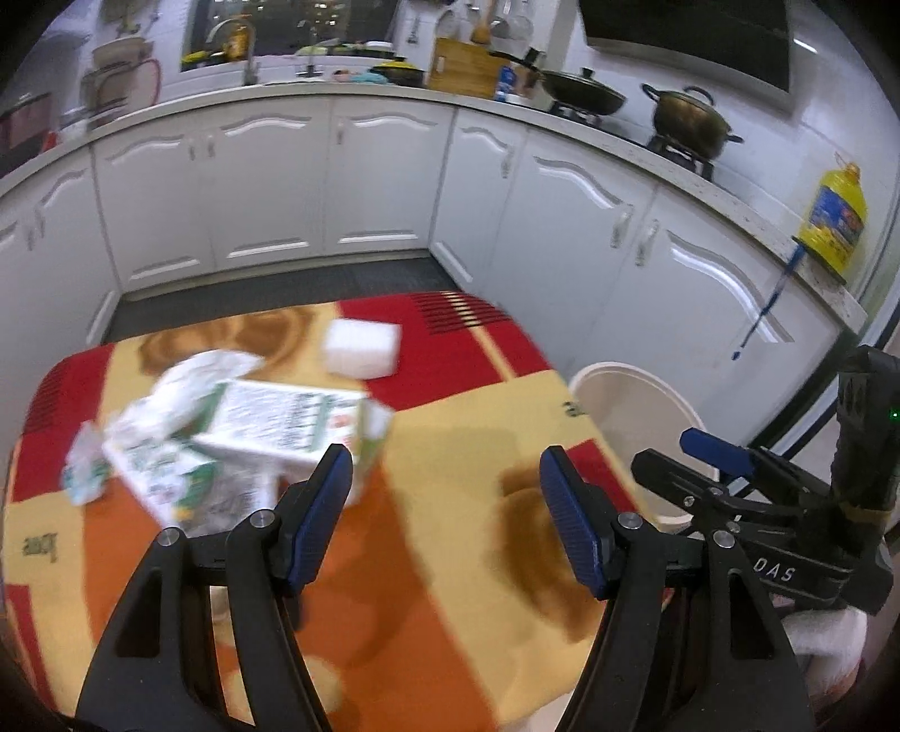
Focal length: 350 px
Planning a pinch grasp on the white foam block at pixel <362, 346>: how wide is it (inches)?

I'd put it at 2.4 in.

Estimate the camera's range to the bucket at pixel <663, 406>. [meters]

The bucket at pixel <663, 406> sits about 0.479 m away.

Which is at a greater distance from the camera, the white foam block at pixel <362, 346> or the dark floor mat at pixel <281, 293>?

The dark floor mat, by depth.

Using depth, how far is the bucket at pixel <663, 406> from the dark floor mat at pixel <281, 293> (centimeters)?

Close to 123.8 cm.

